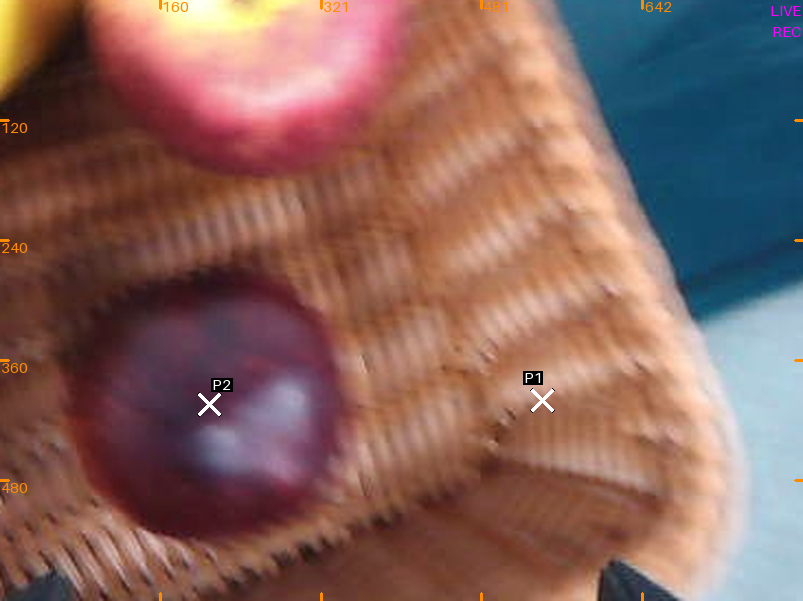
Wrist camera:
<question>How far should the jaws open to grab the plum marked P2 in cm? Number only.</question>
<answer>5.7</answer>
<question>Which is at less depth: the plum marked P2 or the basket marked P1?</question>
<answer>plum</answer>
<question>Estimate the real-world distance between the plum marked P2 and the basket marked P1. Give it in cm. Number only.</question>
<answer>9.6</answer>
